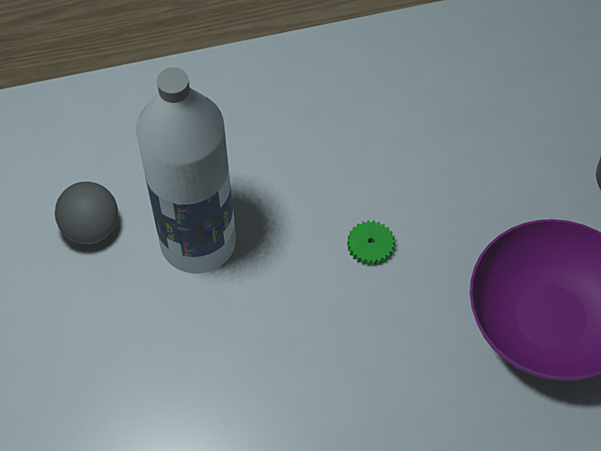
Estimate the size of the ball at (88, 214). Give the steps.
Real size ≈ 7.0 cm
Edges: (64, 190), (108, 235)
Size in pixels = sqrt((108 - 64)^2 + (235 - 190)^2) = 63 px
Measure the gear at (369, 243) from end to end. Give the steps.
Real size ≈ 5.4 cm
Edges: (347, 243), (394, 243)
Size in pixels = 394 - 347 = 47 px
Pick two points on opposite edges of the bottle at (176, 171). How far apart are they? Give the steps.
Real size ≈ 8.6 cm
Edges: (145, 177), (228, 163)
Size in pixels = sqrt((228 - 145)^2 + (177 - 163)^2) = 84 px
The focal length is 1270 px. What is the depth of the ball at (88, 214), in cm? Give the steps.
Distance = focal length * real size / size in pixels = 1270 * 7.0 / 63 = 141.1 cm
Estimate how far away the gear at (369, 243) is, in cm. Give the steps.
Distance = focal length * real size / size in pixels = 1270 * 5.4 / 47 = 145.9 cm
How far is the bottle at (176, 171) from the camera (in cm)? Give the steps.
Distance = focal length * real size / size in pixels = 1270 * 8.6 / 84 = 130.0 cm
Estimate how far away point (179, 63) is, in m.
1.59
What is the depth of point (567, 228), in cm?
141.8
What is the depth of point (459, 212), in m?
1.48
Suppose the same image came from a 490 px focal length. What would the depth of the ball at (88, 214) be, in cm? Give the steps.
Distance = focal length * real size / size in pixels = 490 * 7.0 / 63 = 54.4 cm
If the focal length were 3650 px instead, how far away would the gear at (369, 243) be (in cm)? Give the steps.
Distance = focal length * real size / size in pixels = 3650 * 5.4 / 47 = 419.4 cm
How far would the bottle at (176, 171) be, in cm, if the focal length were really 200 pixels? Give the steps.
Distance = focal length * real size / size in pixels = 200 * 8.6 / 84 = 20.5 cm
